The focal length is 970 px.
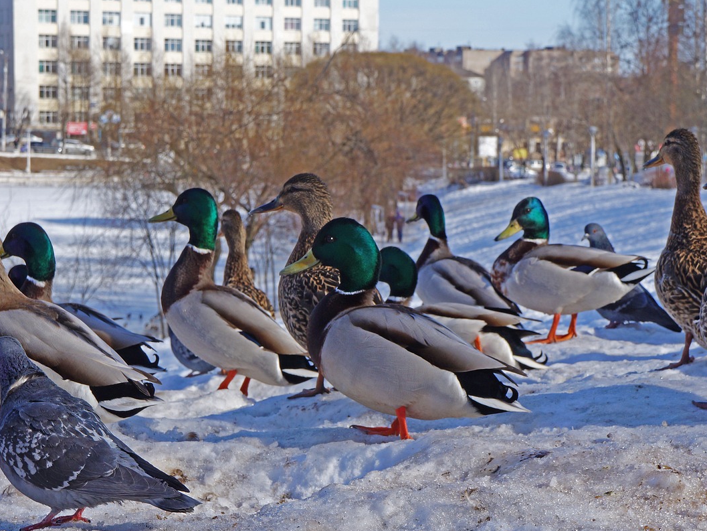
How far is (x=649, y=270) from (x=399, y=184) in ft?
76.3

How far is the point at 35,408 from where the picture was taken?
3.14m

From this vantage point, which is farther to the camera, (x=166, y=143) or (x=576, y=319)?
(x=166, y=143)

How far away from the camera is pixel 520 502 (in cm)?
319

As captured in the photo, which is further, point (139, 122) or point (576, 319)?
point (139, 122)

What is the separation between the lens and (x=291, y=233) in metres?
19.2

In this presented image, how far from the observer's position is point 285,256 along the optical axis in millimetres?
22278

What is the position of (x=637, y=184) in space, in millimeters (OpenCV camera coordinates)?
(10787, -3071, 36638)

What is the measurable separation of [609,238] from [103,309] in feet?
34.8

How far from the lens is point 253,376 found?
5894mm

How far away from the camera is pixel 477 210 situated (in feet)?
114

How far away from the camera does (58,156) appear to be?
59.7 meters

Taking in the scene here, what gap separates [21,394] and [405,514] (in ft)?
4.43

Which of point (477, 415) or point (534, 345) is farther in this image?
point (534, 345)

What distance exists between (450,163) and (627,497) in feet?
187

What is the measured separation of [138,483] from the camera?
2.94 meters

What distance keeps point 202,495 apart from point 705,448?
6.42ft

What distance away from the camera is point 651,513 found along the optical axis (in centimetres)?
310

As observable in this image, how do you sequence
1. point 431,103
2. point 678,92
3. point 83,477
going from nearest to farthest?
point 83,477 < point 678,92 < point 431,103

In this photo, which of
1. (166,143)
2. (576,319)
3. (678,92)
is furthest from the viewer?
(678,92)

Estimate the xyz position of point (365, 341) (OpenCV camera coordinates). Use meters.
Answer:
(0.05, 0.33, 4.24)

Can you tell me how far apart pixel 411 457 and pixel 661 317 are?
465 centimetres

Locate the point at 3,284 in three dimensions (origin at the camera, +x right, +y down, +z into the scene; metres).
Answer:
(-1.70, 0.09, 4.71)
